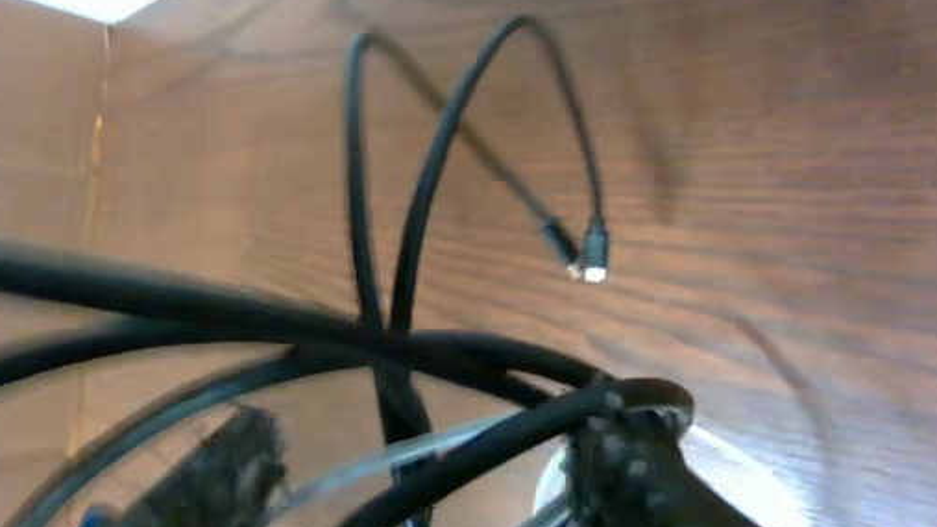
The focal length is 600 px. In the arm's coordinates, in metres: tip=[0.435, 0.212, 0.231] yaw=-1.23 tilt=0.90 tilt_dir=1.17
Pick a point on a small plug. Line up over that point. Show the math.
Small plug: at (594, 257)
Where the gripper would land: (774, 374)
Offset right in the picture: about -0.083 m
Offset up in the picture: about 0.058 m
Picture right, in the arm's axes = (cos(yaw), sin(yaw)) = (cos(-1.23), sin(-1.23)) = (0.334, -0.942)
Picture up, in the arm's axes = (-sin(yaw), cos(yaw)) = (0.942, 0.334)
Move = offset right * picture right + offset up * picture up = -0.083 * (0.334, -0.942) + 0.058 * (0.942, 0.334) = (0.027, 0.098) m
Goal = tip + move = (0.435, 0.212) + (0.027, 0.098) = (0.462, 0.310) m
Distance to move = sqrt(0.027^2 + 0.098^2) = 0.102 m
Lined up before the move (within 0.02 m)? 0.102 >= 0.02, so no
